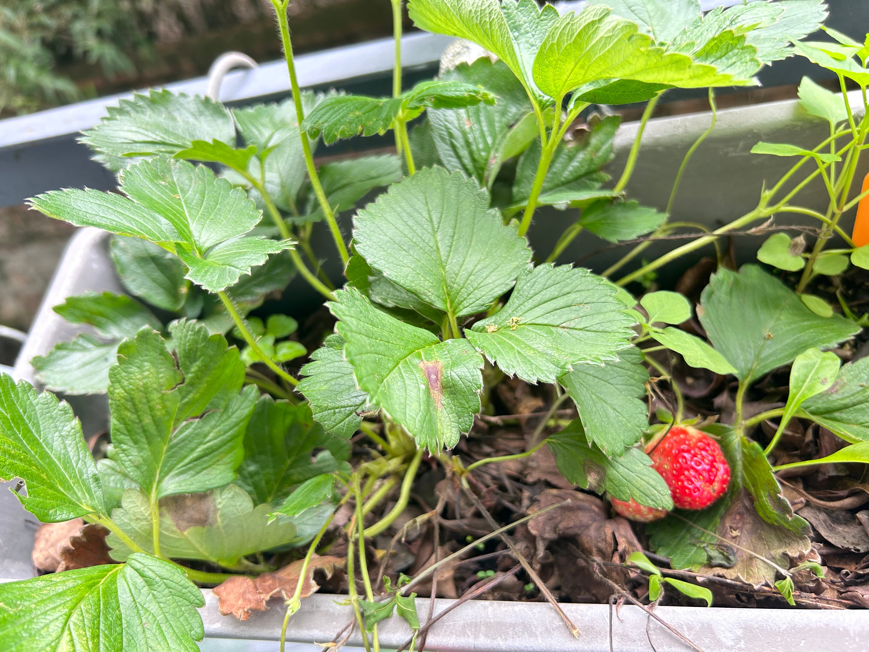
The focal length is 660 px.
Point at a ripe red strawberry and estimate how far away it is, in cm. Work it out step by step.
Location: (691, 467)
Endpoints: (670, 429), (712, 502)
Apparent span = sqrt((712 - 670)^2 + (502 - 429)^2) = 84 px
True span: about 3.1 cm
Distance from the camera = focal length * true span / apparent span = 660 * 3.1 / 84 = 24.4 cm
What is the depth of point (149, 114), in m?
0.30
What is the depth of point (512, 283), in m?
0.22
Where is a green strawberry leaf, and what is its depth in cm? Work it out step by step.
Location: (175, 217)
Endpoints: (32, 199), (288, 246)
Apparent span = sqrt((288 - 32)^2 + (246 - 199)^2) = 260 px
True span: about 9.0 cm
Distance from the camera = focal length * true span / apparent span = 660 * 9.0 / 260 = 22.8 cm
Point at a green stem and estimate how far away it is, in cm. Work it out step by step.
Location: (695, 244)
Endpoints: (617, 282), (773, 209)
Apparent span = sqrt((773 - 617)^2 + (282 - 209)^2) = 172 px
True span: about 7.6 cm
Distance from the camera = focal length * true span / apparent span = 660 * 7.6 / 172 = 29.2 cm
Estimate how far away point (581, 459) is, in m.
0.24
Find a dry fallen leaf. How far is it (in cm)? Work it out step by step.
Location: (269, 586)
Endpoints: (217, 605), (346, 560)
Apparent span = sqrt((346 - 217)^2 + (605 - 560)^2) = 137 px
True span: about 4.8 cm
Distance from the camera = focal length * true span / apparent span = 660 * 4.8 / 137 = 23.1 cm
